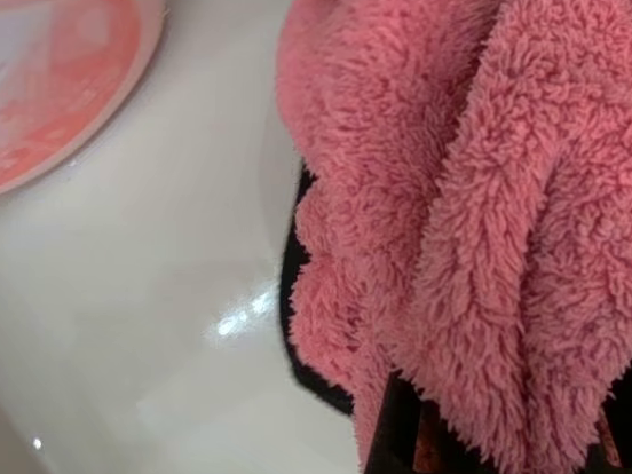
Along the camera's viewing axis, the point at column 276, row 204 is 19.3 centimeters out.
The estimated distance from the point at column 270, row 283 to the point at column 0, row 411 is 8.8 centimeters.
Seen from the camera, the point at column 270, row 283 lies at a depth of 19.6 centimeters.
